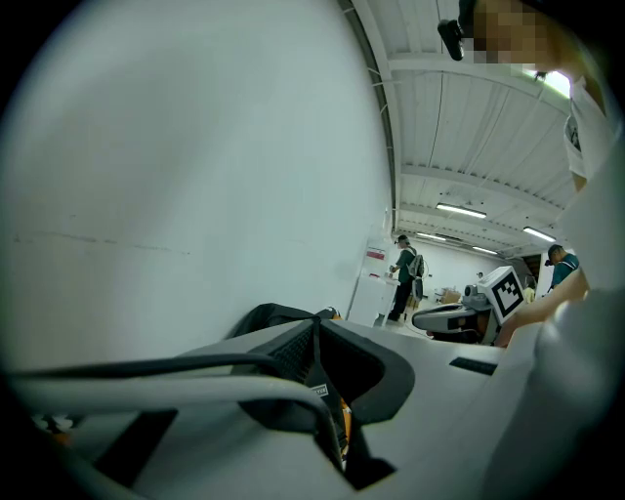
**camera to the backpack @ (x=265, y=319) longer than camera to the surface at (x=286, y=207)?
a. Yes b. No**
b

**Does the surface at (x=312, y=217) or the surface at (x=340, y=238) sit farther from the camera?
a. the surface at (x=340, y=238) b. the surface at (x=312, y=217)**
a

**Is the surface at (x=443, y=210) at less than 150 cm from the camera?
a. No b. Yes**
a

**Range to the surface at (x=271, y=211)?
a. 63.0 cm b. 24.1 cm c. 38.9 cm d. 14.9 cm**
c

